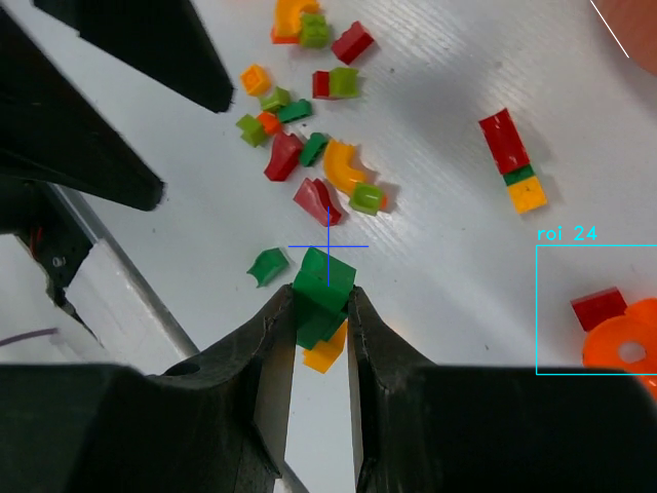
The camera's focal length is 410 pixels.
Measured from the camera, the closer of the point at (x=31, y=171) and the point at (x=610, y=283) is the point at (x=31, y=171).
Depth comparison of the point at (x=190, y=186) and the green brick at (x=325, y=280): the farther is the point at (x=190, y=186).
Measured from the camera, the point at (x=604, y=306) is 21.1 centimetres away.
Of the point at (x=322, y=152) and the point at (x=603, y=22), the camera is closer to the point at (x=603, y=22).
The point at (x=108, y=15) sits 13.8 centimetres from the camera.
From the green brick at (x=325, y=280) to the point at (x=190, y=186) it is 25.0 centimetres.
